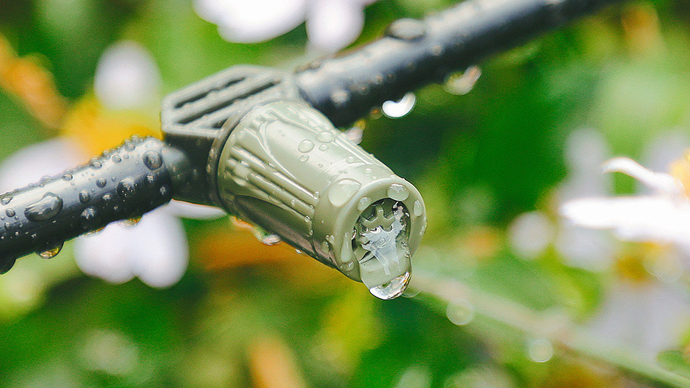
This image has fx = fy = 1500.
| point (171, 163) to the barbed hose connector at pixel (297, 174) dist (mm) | 15 |
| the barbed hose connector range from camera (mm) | 129 |
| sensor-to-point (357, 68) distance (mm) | 148 |
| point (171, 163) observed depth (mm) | 137 |
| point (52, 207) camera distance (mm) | 131 |
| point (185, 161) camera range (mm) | 138 |
